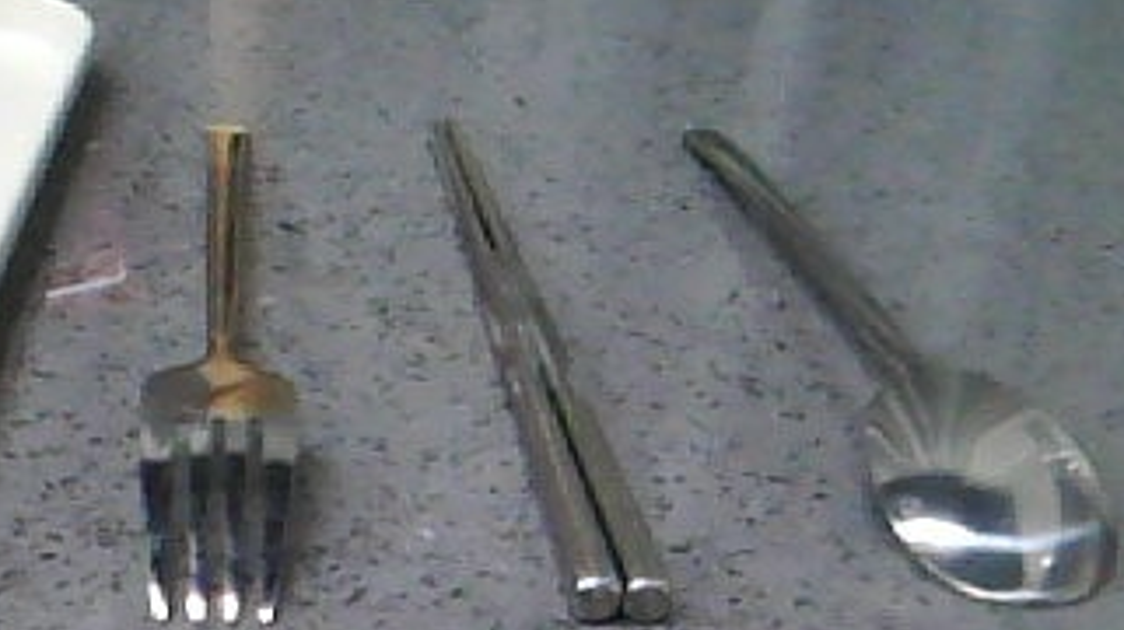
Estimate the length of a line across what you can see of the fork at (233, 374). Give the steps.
Physical span ≈ 1.9 cm
Edge pixels: (152, 374), (278, 374)
Span in the image = 278 - 152 = 126 px
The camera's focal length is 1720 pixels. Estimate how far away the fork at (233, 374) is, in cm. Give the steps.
Distance = focal length * physical span / span in the image = 1720 * 1.9 / 126 = 25.9 cm
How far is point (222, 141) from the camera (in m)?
0.379
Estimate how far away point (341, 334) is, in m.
0.309
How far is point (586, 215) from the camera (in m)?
0.362
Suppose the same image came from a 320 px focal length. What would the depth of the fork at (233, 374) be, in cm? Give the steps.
Distance = focal length * physical span / span in the image = 320 * 1.9 / 126 = 4.8 cm
